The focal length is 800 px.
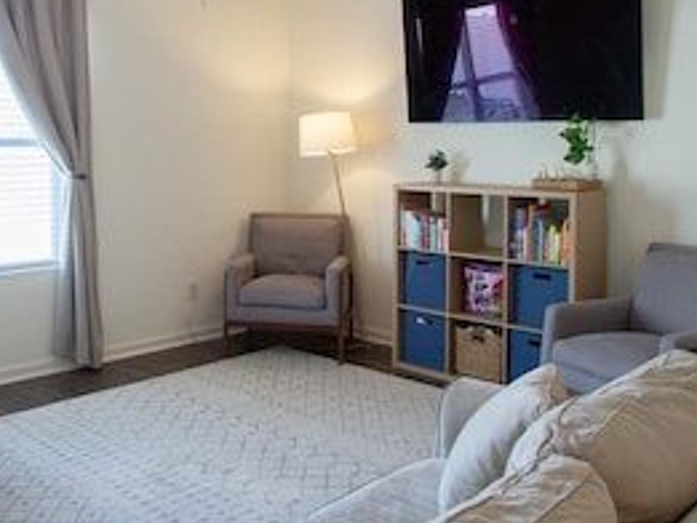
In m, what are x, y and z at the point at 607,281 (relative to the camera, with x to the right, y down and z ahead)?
(1.34, 0.08, 4.57)

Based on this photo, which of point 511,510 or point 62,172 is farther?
point 62,172

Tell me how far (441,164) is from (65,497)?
9.49 feet

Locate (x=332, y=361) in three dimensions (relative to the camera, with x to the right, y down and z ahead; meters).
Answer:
(-0.13, 0.59, 4.97)

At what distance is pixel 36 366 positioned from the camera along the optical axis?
4.44 metres

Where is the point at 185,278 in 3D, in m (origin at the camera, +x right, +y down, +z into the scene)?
(-1.09, 0.11, 5.20)

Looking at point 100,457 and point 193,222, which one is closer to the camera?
point 100,457

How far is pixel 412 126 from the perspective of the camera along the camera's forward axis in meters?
5.16

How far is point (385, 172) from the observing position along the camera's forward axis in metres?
5.33

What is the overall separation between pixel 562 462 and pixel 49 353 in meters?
3.70

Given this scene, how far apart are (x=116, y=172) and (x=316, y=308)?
1.47 metres

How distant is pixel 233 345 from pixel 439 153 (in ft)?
5.91

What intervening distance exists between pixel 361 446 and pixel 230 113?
2629 mm

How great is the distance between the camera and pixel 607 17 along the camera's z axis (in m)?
4.26

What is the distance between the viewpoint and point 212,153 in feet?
17.3

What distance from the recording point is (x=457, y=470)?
6.28ft

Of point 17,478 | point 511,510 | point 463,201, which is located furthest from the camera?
point 463,201

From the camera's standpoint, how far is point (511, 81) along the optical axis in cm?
461

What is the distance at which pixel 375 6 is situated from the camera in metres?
5.19

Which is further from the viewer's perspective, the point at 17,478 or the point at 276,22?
the point at 276,22

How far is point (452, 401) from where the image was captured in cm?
253

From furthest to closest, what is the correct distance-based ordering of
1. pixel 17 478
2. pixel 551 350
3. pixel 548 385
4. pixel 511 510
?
1. pixel 551 350
2. pixel 17 478
3. pixel 548 385
4. pixel 511 510

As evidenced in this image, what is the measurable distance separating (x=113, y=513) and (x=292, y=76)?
363cm
